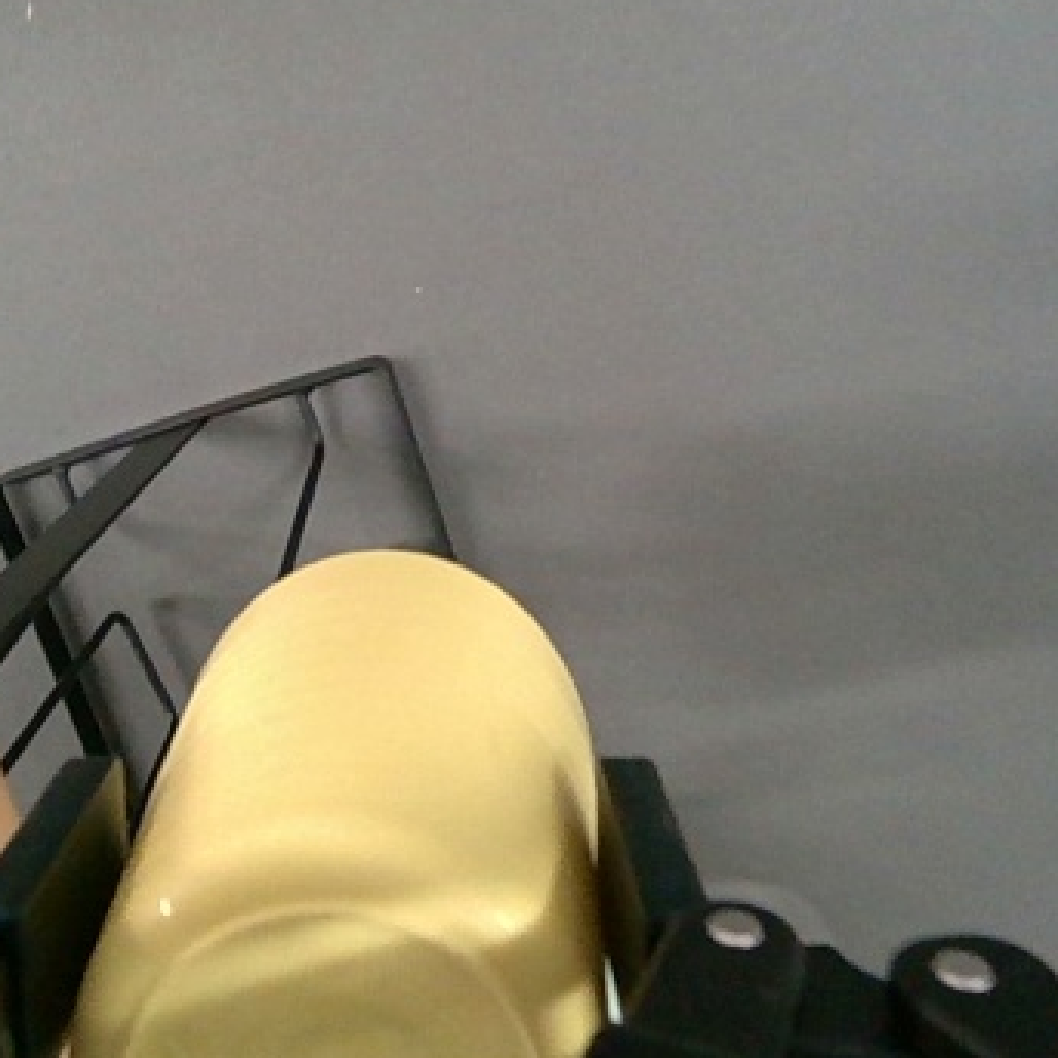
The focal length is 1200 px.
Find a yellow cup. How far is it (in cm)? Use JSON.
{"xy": [353, 945], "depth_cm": 11.8}
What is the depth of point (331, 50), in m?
0.340
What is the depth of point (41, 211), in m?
0.356
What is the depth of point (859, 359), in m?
0.350
